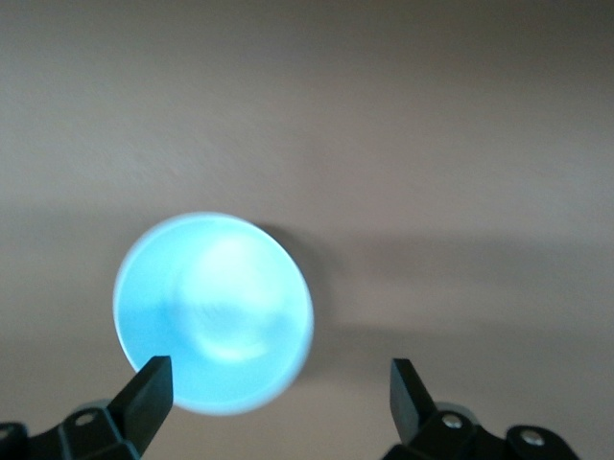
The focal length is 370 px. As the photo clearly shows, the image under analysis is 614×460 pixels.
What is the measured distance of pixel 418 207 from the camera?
0.25 meters

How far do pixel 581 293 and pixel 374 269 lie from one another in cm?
13.8

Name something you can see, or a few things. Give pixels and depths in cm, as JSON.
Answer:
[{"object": "blue bowl", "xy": [212, 312], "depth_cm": 25.9}]

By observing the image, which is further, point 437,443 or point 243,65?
point 243,65

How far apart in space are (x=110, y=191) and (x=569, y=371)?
0.34 m

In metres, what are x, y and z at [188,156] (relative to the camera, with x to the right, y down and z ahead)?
(-0.084, -0.052, 0.257)

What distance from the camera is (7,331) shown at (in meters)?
0.28

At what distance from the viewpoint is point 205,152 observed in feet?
0.84

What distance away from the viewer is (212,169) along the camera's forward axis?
0.842 ft

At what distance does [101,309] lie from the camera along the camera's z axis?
0.27 meters

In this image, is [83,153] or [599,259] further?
[83,153]

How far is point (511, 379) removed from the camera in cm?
25.2

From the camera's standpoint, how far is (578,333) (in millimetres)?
246

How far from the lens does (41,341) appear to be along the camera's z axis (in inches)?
10.83

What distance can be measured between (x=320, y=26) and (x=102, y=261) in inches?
8.84

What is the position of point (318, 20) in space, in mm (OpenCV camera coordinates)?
(6, -140, 245)

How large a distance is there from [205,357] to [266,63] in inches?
8.08
